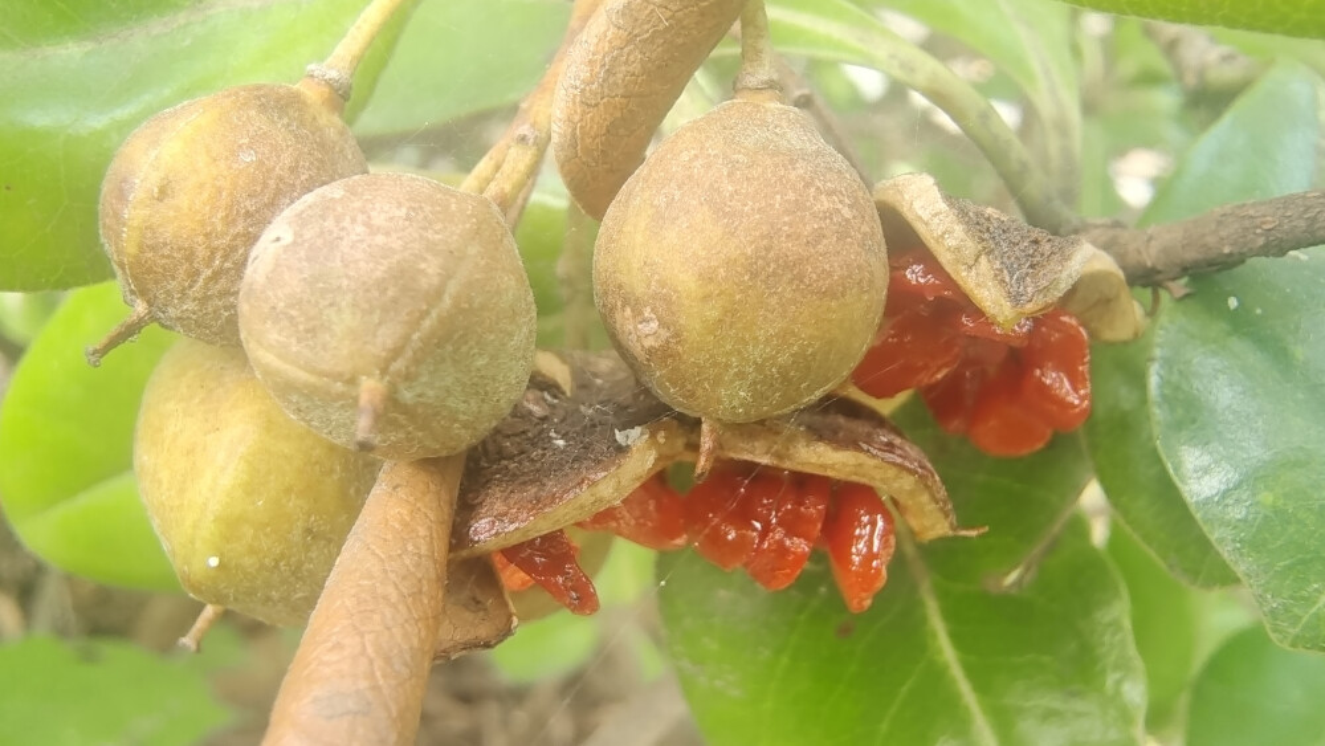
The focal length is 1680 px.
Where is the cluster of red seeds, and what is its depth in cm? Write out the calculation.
Position in the image: (729, 533)
Edge pixels: (494, 557), (892, 521)
Size in the image = √((892 − 494)² + (557 − 521)²) = 400 px
Actual size ≈ 1.9 cm
Distance from the camera = focal length × actual size / size in the image = 1680 × 1.9 / 400 = 8.0 cm
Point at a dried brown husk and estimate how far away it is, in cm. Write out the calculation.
Position in the image: (655, 436)
Edge pixels: (468, 464), (921, 452)
Size in the image = √((921 − 468)² + (464 − 452)²) = 453 px
Actual size ≈ 2.0 cm
Distance from the camera = focal length × actual size / size in the image = 1680 × 2.0 / 453 = 7.4 cm
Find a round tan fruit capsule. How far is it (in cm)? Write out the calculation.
Position in the image: (742, 266)
Edge pixels: (721, 420), (763, 105)
Size in the image = √((763 − 721)² + (420 − 105)²) = 318 px
Actual size ≈ 1.3 cm
Distance from the camera = focal length × actual size / size in the image = 1680 × 1.3 / 318 = 6.9 cm
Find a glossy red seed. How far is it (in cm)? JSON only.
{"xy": [859, 543], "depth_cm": 8.0}
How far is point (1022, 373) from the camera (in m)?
0.08
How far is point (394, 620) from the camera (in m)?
0.06
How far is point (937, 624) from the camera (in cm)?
9.6
